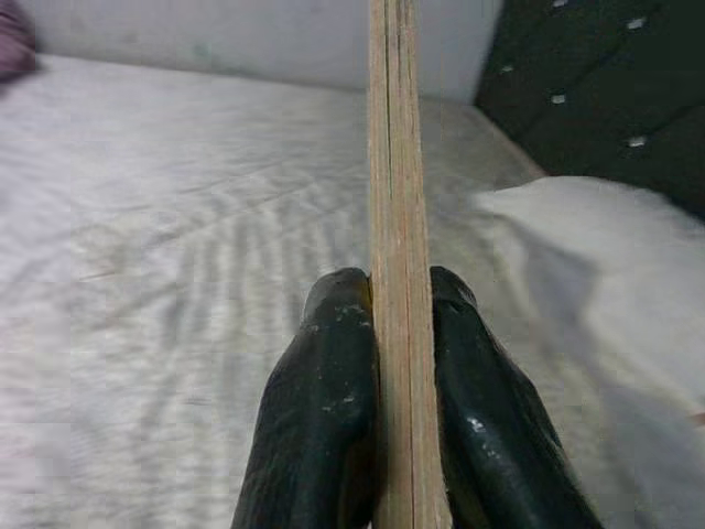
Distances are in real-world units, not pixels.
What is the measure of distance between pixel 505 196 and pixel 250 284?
17.00 inches

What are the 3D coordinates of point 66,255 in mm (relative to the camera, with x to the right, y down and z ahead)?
(-392, -12, 602)

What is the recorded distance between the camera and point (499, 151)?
1154 millimetres

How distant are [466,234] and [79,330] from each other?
0.61 meters

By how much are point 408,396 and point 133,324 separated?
537mm

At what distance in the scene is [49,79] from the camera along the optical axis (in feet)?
3.46

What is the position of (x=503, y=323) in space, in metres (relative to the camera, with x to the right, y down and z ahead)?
(0.211, 0.085, 0.640)

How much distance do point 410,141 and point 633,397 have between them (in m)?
0.49

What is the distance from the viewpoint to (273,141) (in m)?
0.98

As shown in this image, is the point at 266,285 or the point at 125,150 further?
the point at 125,150

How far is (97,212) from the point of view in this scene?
26.96 inches

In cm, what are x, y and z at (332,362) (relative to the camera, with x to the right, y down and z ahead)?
(-0.3, 1.4, 6.4)

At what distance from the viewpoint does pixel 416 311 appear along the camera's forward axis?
0.226ft

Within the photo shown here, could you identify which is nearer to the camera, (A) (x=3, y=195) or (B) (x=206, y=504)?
(B) (x=206, y=504)

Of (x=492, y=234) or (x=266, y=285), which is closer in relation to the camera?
(x=266, y=285)

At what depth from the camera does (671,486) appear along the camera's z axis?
1.361 ft

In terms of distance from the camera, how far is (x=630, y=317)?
492mm

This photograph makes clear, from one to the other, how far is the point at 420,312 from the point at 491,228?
2.272 feet

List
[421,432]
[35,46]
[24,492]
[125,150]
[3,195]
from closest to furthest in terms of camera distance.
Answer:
[421,432]
[24,492]
[3,195]
[125,150]
[35,46]

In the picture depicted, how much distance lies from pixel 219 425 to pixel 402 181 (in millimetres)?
426

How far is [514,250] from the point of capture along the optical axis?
669mm

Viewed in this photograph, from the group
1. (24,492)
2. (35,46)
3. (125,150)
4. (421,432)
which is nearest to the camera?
(421,432)

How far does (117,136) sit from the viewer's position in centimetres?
88.8
